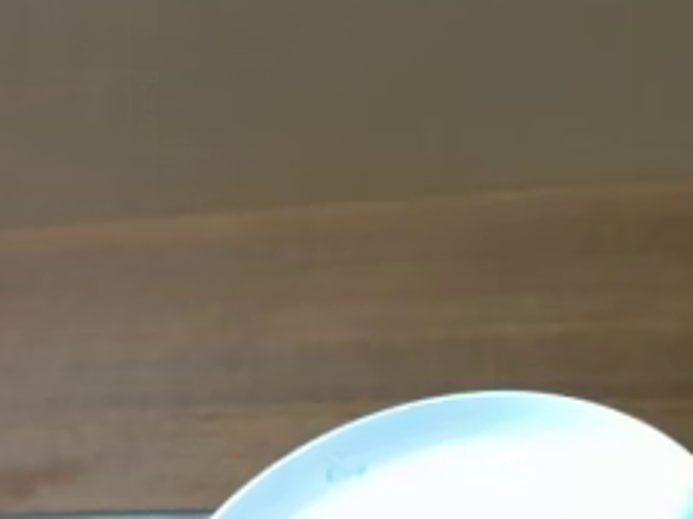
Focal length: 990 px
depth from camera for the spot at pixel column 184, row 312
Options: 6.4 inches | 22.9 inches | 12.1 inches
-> 22.9 inches
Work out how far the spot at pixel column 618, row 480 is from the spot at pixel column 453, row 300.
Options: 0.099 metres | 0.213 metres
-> 0.213 metres
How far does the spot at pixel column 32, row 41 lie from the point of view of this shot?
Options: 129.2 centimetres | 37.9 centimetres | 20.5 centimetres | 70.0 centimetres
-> 70.0 centimetres
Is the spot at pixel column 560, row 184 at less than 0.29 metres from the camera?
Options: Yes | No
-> No
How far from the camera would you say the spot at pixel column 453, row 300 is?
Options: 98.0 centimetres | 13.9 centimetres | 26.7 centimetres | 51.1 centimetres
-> 51.1 centimetres
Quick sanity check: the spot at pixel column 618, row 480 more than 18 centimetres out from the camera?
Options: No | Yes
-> Yes
